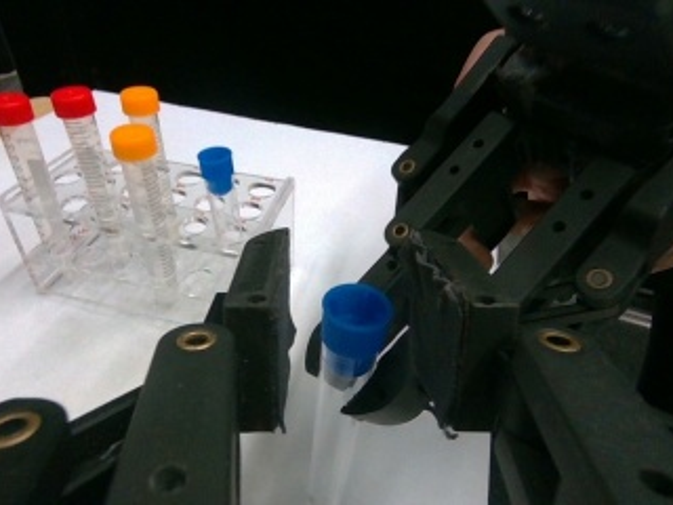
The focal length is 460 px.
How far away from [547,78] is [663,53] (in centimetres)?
2.9

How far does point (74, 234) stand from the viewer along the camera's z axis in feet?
0.86

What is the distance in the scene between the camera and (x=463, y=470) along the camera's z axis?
0.739 feet

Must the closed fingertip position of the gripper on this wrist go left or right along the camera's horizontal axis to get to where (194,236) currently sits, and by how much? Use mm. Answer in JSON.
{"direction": "left", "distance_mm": 79}

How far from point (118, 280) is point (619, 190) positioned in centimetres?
26.6

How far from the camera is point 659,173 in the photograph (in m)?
0.11

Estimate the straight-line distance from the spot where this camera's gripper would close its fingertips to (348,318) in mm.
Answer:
9

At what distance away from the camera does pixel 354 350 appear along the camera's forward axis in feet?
0.35

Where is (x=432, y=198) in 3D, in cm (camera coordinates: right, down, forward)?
(2.8, -1.6, 13.9)

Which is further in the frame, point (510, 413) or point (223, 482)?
point (510, 413)

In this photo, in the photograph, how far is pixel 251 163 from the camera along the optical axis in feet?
1.47

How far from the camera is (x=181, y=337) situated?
0.07 metres

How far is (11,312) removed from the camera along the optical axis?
0.28m

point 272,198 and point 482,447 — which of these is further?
point 272,198

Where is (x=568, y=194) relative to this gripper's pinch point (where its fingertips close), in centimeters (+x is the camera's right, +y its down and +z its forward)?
(5.5, -2.2, 0.3)

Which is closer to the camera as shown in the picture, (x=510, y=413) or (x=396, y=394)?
(x=510, y=413)

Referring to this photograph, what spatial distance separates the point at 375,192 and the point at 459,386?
35.5 centimetres

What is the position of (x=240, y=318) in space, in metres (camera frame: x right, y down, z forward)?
(-0.016, 0.011, 0.076)

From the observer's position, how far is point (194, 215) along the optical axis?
0.842 ft

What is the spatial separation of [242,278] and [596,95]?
0.10 meters

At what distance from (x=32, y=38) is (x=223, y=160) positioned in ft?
4.47

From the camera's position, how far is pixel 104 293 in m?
0.29

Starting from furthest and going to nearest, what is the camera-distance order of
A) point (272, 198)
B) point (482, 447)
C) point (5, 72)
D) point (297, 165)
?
point (5, 72) > point (297, 165) > point (272, 198) > point (482, 447)

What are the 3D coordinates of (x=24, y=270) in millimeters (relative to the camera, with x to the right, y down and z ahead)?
(-220, 13, 306)

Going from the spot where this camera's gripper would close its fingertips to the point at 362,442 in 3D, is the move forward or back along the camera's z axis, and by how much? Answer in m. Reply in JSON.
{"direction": "forward", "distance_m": 0.118}

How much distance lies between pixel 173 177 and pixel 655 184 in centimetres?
25.3

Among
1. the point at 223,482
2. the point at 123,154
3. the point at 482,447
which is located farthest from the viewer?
the point at 482,447
